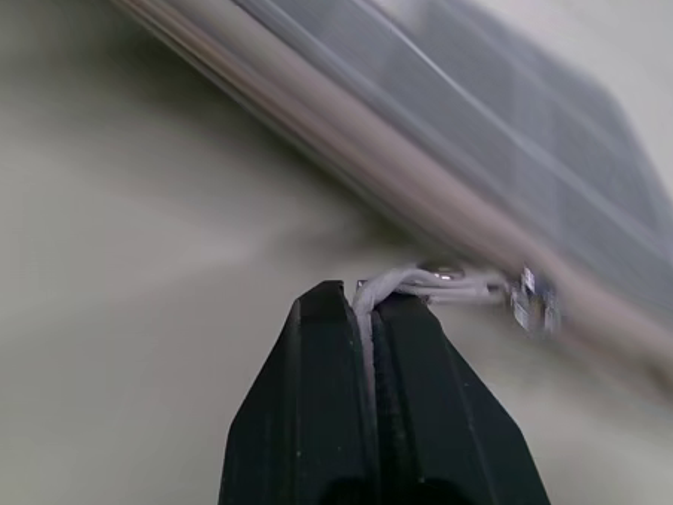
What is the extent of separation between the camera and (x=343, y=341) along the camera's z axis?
0.072 meters

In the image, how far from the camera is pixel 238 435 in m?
0.063

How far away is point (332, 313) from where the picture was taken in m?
0.077

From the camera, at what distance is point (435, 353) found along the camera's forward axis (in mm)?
73

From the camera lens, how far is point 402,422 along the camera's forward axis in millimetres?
64

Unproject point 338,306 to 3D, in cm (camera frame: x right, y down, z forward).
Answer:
(0.0, 0.7, 8.0)

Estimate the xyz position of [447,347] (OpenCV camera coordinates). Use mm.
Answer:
(14, 12, 75)

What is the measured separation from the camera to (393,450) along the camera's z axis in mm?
63

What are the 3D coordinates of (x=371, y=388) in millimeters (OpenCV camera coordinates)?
(4, 16, 71)

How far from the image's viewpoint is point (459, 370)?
7.2 cm

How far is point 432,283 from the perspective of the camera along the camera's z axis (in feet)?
0.297

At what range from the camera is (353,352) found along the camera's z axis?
0.233ft
